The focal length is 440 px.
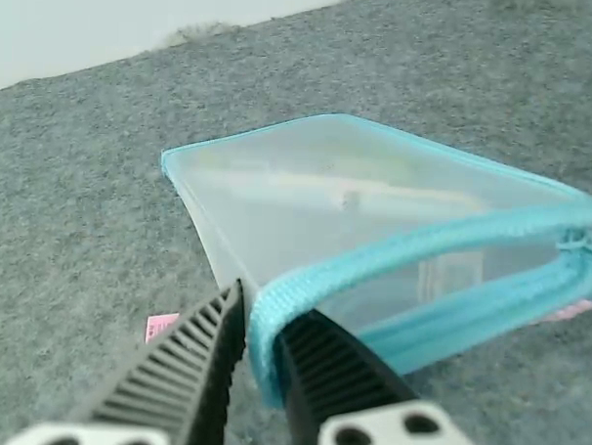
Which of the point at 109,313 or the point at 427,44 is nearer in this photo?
the point at 109,313

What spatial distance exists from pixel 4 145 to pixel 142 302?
185 mm

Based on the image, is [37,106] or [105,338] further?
[37,106]

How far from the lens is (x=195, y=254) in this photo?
9.37 inches

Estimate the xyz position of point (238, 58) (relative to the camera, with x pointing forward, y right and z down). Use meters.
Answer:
(0.346, -0.045, -0.129)

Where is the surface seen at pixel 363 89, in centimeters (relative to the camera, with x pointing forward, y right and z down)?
(30.3, 4.7, -9.1)

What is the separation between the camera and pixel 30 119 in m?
0.327

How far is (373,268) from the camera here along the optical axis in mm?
109

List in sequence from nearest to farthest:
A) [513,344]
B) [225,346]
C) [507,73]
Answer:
[225,346] < [513,344] < [507,73]

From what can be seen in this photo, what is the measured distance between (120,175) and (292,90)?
0.134m

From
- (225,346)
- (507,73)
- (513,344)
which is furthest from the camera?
(507,73)

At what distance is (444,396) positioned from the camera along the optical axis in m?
0.182

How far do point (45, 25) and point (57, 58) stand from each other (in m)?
0.026

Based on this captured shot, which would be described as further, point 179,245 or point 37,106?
point 37,106

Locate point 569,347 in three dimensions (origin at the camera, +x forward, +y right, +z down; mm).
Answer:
(186, 115, 52)

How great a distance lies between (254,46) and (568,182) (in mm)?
244

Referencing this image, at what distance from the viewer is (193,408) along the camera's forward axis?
7.8 centimetres

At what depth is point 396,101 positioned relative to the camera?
28.7 cm

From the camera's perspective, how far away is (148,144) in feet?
0.971

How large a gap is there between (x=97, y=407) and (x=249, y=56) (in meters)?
0.314

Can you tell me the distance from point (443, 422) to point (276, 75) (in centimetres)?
29.6

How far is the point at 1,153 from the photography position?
12.19 inches

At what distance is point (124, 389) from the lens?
0.083 metres
